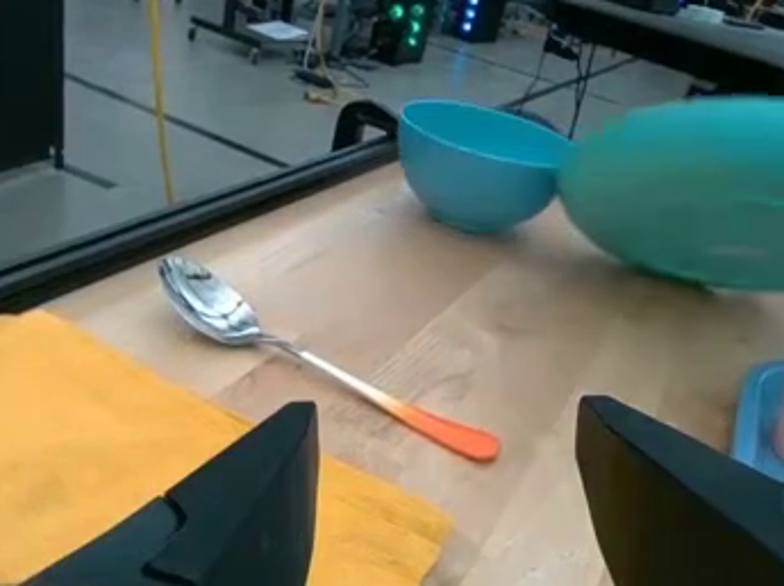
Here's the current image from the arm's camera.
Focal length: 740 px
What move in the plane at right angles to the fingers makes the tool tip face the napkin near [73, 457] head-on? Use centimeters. Shift 12.9cm left and 10.3cm down.
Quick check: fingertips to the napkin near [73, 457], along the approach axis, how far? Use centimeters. Close to 15.2cm.
